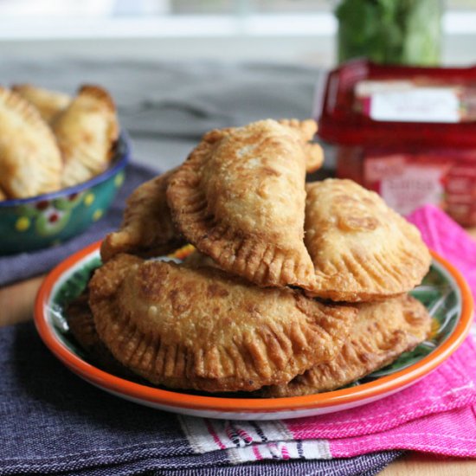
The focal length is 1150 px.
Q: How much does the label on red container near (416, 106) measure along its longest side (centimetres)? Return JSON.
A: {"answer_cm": 6.2}
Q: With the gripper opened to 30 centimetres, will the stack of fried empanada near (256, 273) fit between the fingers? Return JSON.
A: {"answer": true}
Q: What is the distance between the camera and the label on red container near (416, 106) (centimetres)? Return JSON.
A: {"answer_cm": 78.9}
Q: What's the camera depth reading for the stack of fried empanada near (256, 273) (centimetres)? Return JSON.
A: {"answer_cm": 52.7}
